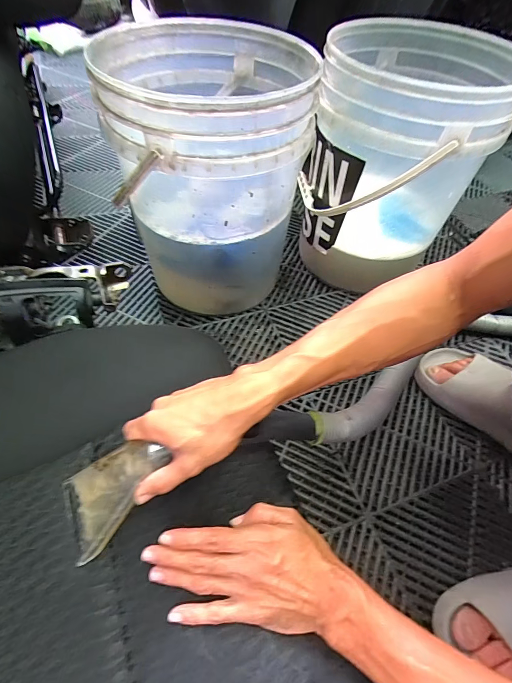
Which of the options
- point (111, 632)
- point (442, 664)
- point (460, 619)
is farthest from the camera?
point (460, 619)

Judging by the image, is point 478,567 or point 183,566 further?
point 478,567

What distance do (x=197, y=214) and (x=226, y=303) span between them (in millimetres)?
195

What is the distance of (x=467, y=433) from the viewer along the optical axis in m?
0.554

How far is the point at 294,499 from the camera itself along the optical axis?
0.391 meters

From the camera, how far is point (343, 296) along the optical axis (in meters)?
0.712

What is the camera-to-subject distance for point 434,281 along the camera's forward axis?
0.328 m

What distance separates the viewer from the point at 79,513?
0.362m

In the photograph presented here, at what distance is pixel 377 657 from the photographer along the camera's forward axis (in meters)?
0.267

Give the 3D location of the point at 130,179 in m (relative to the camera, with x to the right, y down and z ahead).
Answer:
(-0.160, -0.207, 0.429)

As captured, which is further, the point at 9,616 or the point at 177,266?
the point at 177,266

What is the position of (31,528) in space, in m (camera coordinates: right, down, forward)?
(-0.241, 0.201, 0.361)

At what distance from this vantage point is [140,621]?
1.036 ft

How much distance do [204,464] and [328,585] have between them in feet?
0.510

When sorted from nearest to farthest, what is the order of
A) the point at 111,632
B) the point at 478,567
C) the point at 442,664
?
the point at 442,664, the point at 111,632, the point at 478,567

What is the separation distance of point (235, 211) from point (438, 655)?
502 millimetres

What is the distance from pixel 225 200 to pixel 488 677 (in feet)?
1.717

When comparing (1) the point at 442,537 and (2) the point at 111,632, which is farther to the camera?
(1) the point at 442,537

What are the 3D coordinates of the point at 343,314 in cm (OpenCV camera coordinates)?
(9.0, -2.8, 34.7)

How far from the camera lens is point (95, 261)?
2.346 ft

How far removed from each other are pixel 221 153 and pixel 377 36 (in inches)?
16.48

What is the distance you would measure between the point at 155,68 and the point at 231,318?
422mm

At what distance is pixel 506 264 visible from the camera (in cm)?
28.1
